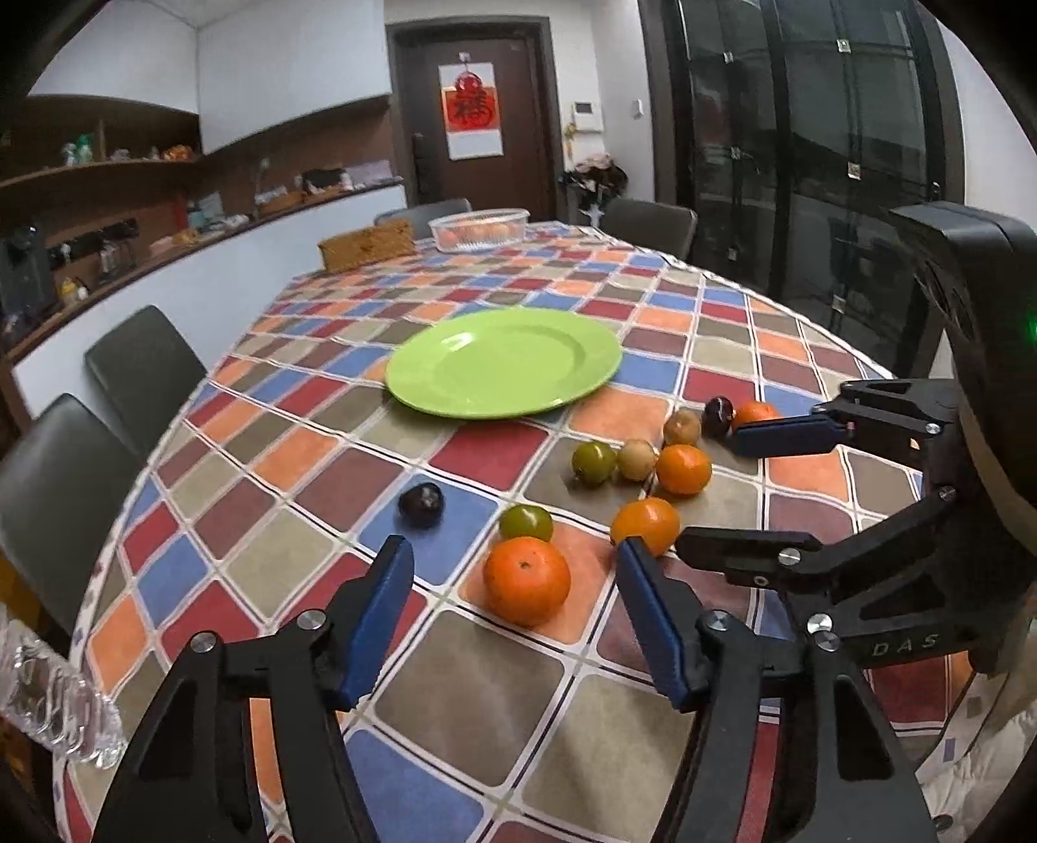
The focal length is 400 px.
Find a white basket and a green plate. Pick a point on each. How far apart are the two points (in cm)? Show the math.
White basket: pixel (477, 229), depth ≈ 87.1 cm
Green plate: pixel (512, 361), depth ≈ 37.6 cm
Offset in the image plane ≈ 44.5 cm
Depth offset = 87.1 - 37.6 = 49.5 cm
Straight-line distance = sqrt(offset in the image plane^2 + depth offset^2) = sqrt(44.5^2 + 49.5^2) = 66.6 cm
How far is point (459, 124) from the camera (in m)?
1.827
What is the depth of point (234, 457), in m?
0.308
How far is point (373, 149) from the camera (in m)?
1.643
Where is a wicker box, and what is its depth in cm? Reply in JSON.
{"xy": [343, 253], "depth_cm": 88.0}
